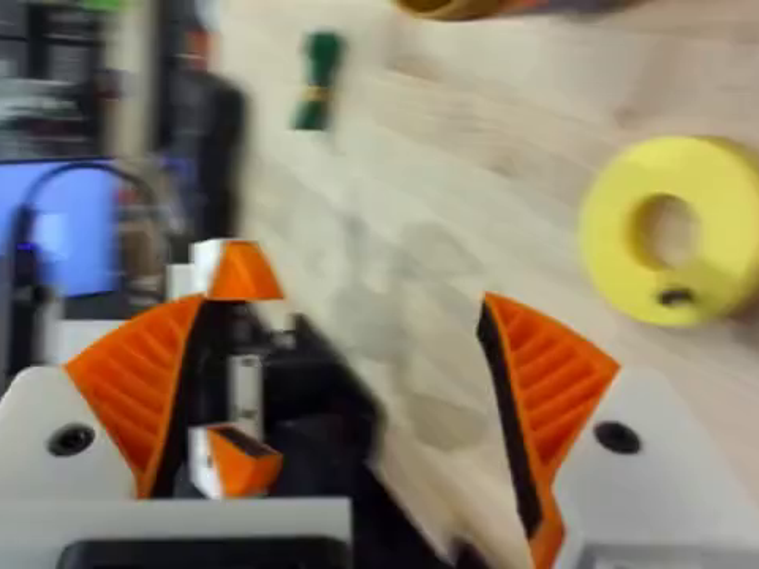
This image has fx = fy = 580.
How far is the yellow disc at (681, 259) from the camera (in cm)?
26.5
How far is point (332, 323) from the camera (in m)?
0.62
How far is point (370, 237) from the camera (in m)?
0.54
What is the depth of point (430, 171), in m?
0.45
